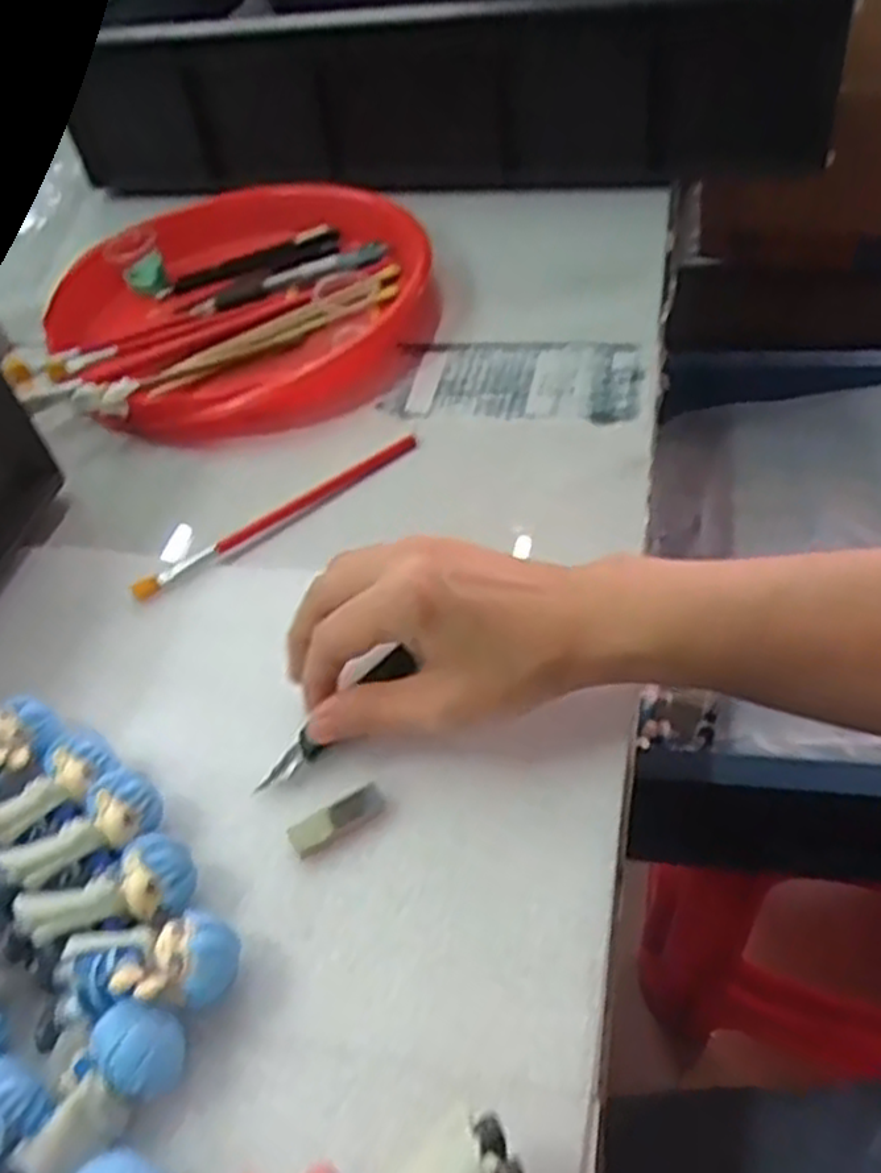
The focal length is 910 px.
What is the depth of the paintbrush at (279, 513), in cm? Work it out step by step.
Opposite edges: (132, 596), (417, 444)
Real size across the line of sight ≈ 16.5 cm
Size in the image = sqrt((417 - 132)^2 + (596 - 444)^2) = 323 px
Depth = focal length * real size / size in the image = 910 * 16.5 / 323 = 46.5 cm
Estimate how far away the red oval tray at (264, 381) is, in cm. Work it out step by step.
Opposite edges: (47, 346), (433, 262)
Real size across the line of sight ≈ 25.5 cm
Size in the image = sqrt((433 - 47)^2 + (346 - 262)^2) = 395 px
Depth = focal length * real size / size in the image = 910 * 25.5 / 395 = 58.7 cm
